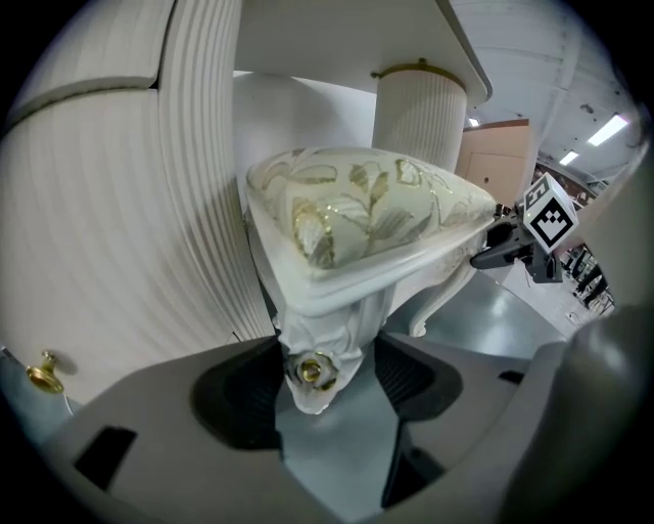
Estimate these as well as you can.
- Need depth of pixel (318, 131) from the camera. I need it in centimetres.
- 56.1 centimetres
- Distance, pixel (313, 122) to pixel (318, 131)? I need it in centimetres.
- 4.7 centimetres
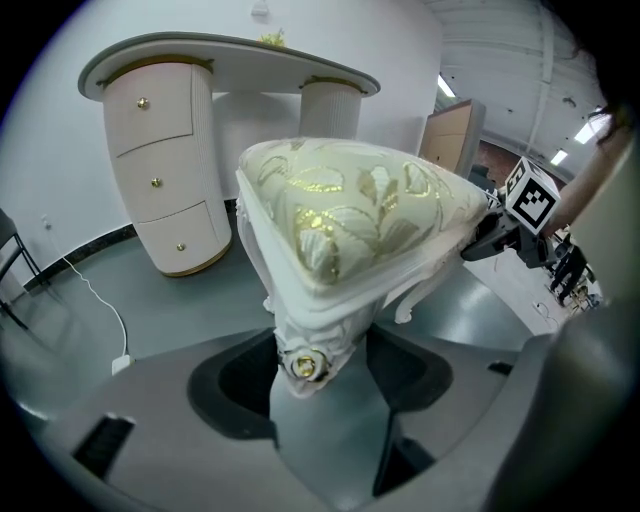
- Need depth of pixel (224, 218) from the camera. I need it in centimetres.
- 64.0 centimetres
- Distance, pixel (262, 291) to pixel (195, 180)? I need it in centimetres.
- 47.1 centimetres
